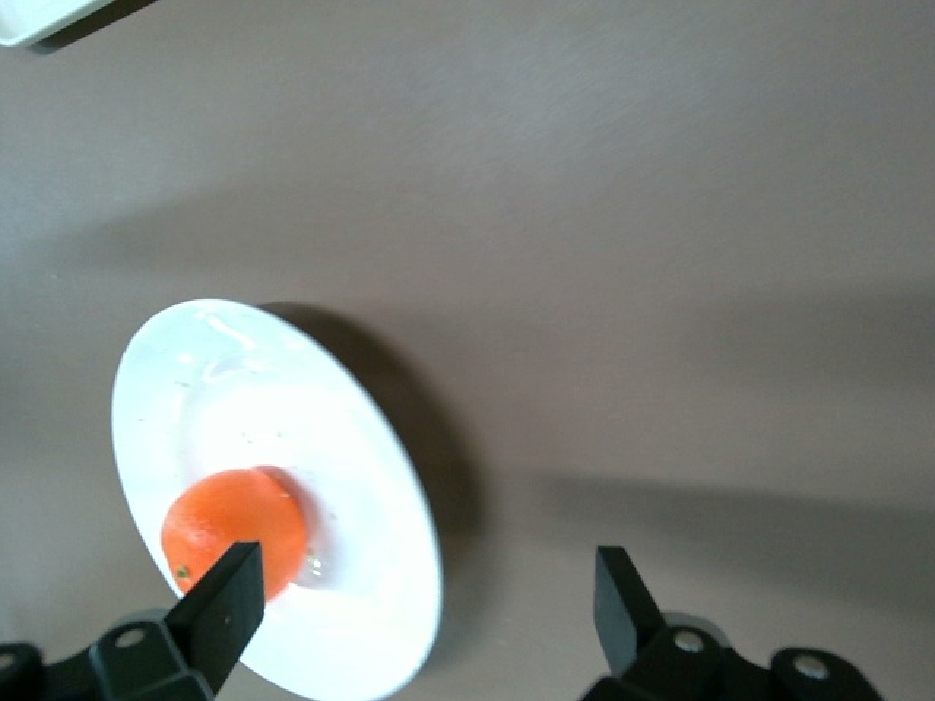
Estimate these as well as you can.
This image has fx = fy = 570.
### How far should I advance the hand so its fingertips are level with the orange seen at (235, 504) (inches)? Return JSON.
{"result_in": 3.9}

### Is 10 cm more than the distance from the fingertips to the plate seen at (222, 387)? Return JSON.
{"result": false}

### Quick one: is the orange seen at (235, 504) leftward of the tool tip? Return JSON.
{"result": true}

